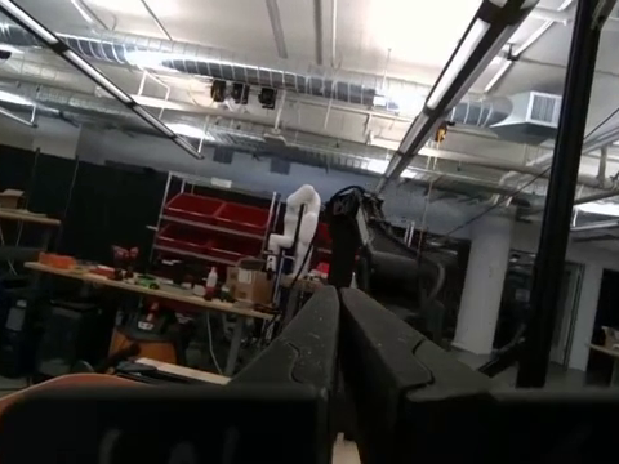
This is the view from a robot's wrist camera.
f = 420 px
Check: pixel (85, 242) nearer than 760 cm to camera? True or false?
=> true
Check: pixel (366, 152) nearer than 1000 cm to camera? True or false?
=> true
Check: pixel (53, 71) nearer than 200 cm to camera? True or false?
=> false
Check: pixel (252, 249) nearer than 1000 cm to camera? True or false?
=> true
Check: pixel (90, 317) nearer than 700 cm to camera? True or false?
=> true
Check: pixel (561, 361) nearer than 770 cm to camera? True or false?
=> true
